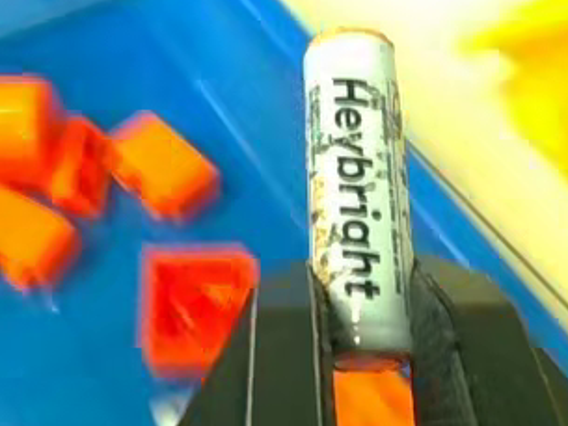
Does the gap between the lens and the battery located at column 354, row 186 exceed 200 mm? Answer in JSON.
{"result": false}

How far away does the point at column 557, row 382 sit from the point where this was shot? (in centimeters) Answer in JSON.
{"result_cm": 7}

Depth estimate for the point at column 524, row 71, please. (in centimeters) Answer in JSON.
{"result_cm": 24}

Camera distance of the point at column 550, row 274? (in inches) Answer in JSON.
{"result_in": 9}

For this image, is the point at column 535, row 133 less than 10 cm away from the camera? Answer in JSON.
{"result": false}

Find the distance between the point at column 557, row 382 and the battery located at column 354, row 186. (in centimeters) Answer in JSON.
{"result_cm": 4}

